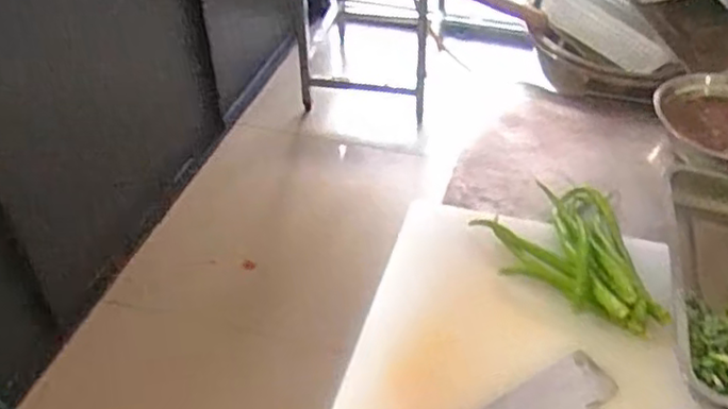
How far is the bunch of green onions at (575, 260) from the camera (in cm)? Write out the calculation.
Endpoints: (537, 182), (624, 329)
Physical size ≈ 21.2 cm
Apparent size = √((624 − 537)² + (329 − 182)²) = 171 px
Focal length ≈ 740 px
Distance = focal length × physical size ÷ apparent size = 740 × 21.2 ÷ 171 = 91.7 cm
